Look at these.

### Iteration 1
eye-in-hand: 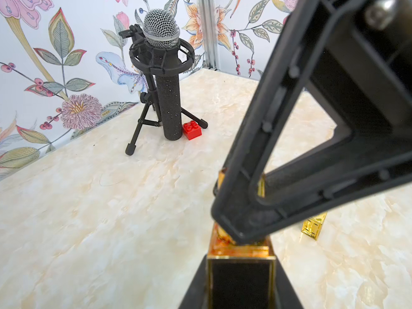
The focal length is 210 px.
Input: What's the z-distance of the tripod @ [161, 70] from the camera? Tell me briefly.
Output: Close to 12.8 inches.
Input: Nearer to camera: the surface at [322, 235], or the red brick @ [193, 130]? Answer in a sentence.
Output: The surface at [322, 235] is closer to the camera.
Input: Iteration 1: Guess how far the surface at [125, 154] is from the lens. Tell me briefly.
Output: Somewhere near 18.5 inches.
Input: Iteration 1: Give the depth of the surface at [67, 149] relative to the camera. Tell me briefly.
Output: Approximately 20.0 inches.

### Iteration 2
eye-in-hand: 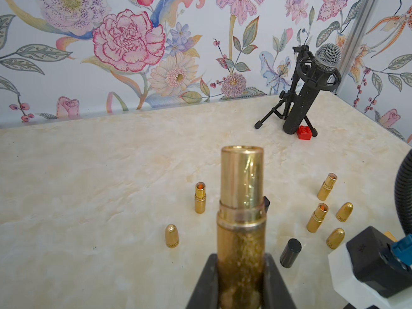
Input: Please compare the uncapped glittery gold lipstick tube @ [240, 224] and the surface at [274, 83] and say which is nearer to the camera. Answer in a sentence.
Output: I'd say the uncapped glittery gold lipstick tube @ [240, 224].
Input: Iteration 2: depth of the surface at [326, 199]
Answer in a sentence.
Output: It's about 15.6 inches away.
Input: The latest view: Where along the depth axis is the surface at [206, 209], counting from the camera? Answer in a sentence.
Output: The surface at [206, 209] sits about 15.2 inches away.
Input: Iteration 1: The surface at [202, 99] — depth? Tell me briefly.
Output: Looks like 23.7 inches.
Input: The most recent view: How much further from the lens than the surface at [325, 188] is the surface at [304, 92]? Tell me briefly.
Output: Roughly 2.8 inches.
